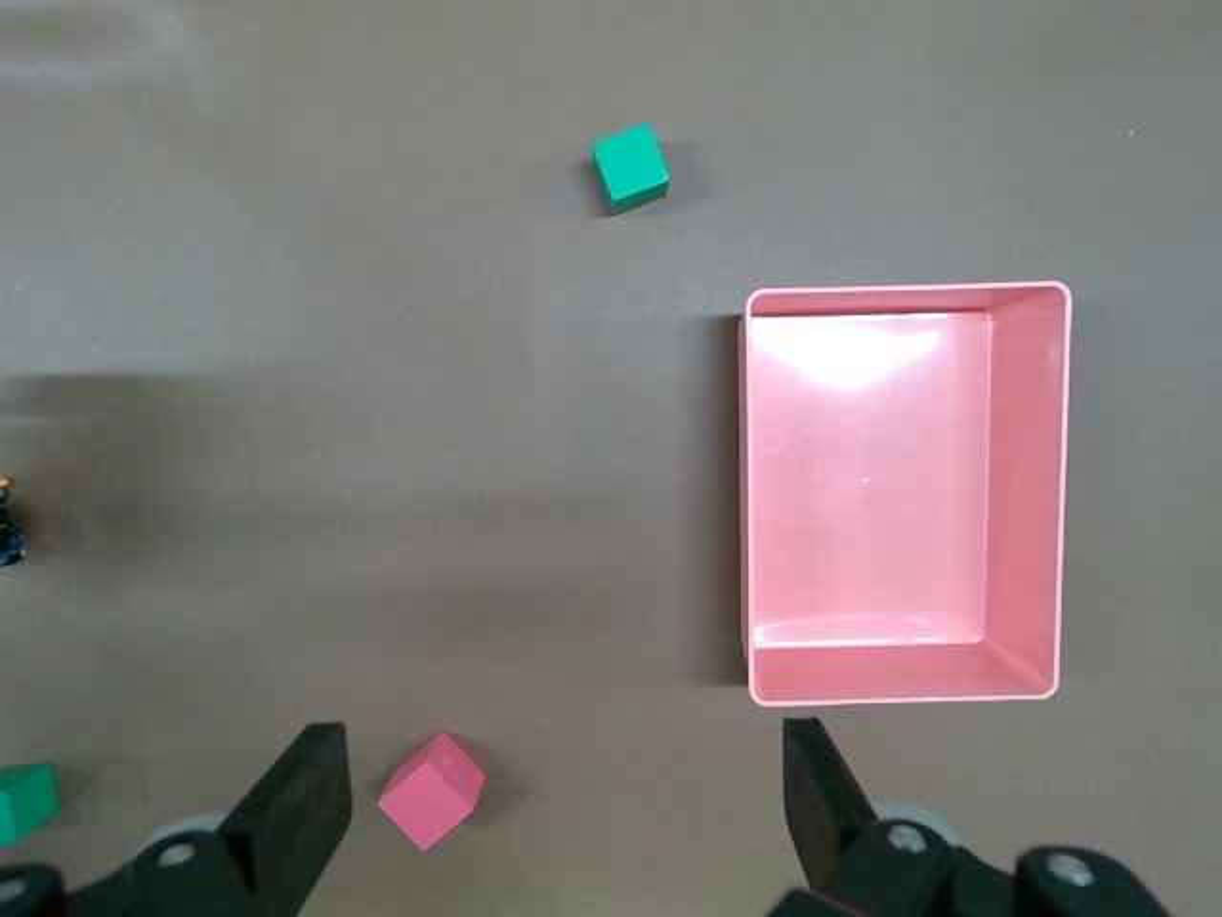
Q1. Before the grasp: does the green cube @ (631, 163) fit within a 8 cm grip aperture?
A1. Yes.

